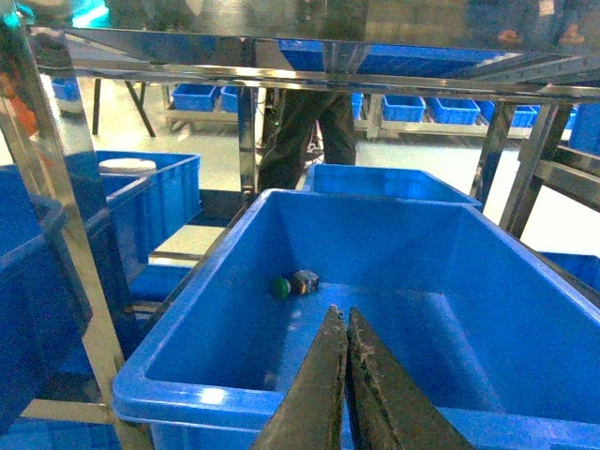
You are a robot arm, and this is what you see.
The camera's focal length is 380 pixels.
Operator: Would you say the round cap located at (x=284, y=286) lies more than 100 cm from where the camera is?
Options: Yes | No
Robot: No
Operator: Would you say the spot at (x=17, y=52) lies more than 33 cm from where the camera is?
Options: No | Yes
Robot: No
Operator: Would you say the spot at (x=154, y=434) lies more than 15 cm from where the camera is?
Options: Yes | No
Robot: Yes
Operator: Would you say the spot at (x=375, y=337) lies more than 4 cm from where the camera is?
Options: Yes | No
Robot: Yes
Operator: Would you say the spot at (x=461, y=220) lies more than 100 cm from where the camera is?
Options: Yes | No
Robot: No
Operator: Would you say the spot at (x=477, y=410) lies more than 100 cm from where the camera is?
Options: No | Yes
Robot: No
